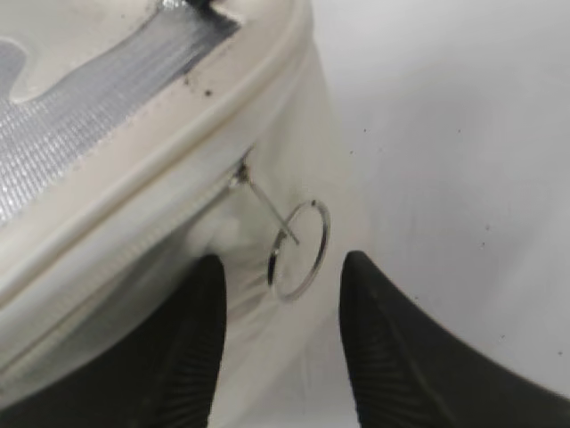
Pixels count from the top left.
| sensor-to-spot at pixel <432, 322> distance | 3 inches |
| depth of the spot at pixel <415, 209> | 8 inches |
| measured depth of the spot at pixel <115, 252> | 3 inches |
